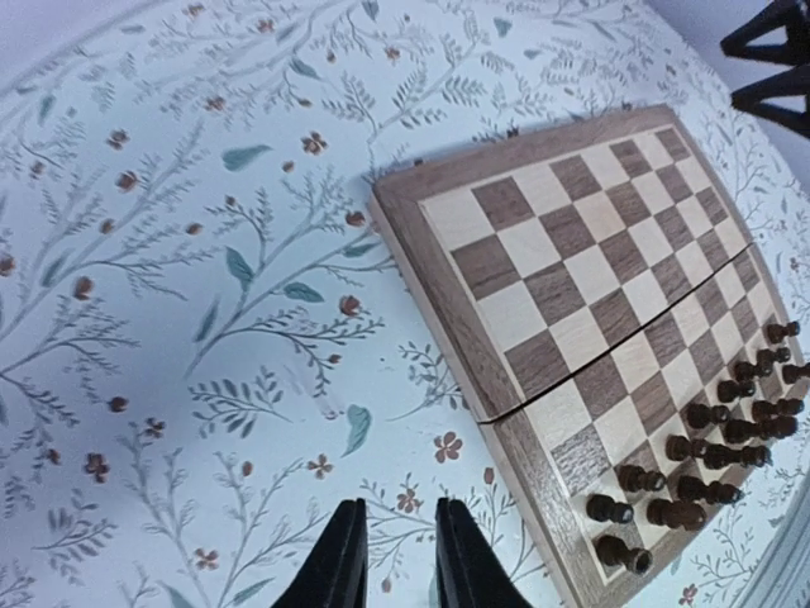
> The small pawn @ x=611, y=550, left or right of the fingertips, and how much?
11.3 centimetres right.
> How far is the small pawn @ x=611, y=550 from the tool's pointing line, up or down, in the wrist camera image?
11.7 centimetres down.
